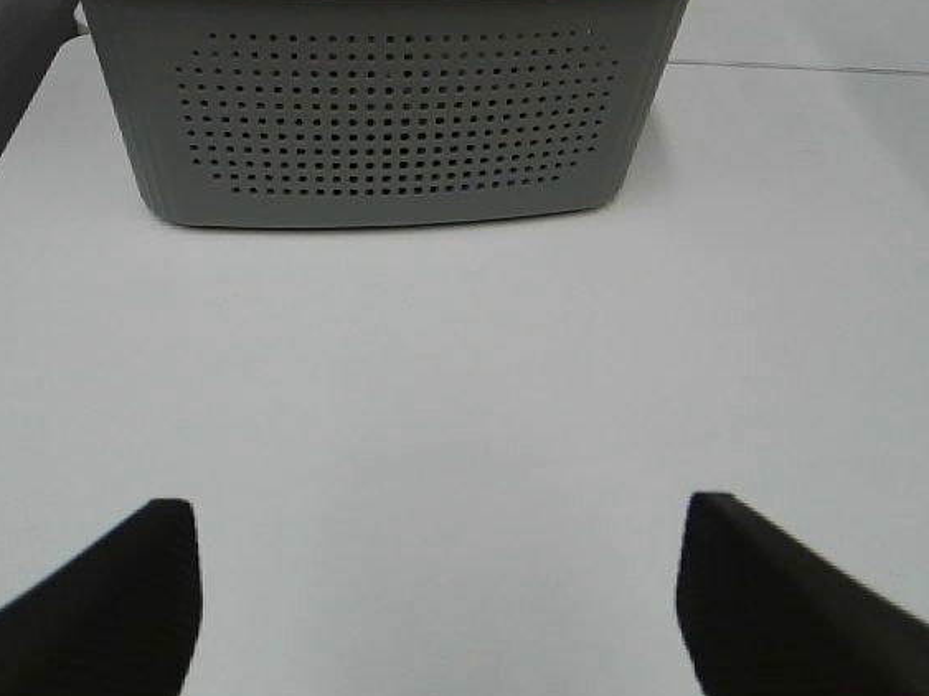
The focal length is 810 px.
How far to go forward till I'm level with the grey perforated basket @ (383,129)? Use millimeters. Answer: 391
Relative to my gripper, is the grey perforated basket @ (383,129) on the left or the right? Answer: left
